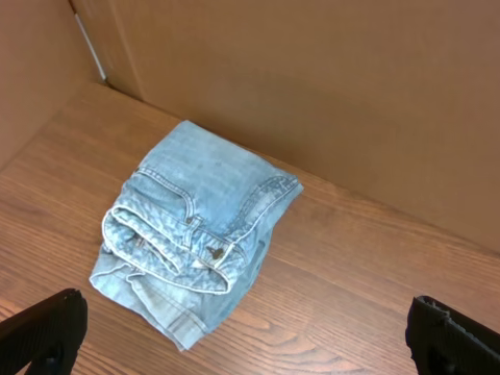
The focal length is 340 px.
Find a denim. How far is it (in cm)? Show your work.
Pixel: (202, 202)
Edge pixels: (140, 313), (240, 148)
Apparent span = sqrt((240 - 140)^2 + (313 - 148)^2) = 193 px
Real span ≈ 27.4 cm
Depth = focal length * real span / apparent span = 340 * 27.4 / 193 = 48.3 cm
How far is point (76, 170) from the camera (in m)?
0.543
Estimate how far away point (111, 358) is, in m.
0.417
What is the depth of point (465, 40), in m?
0.294
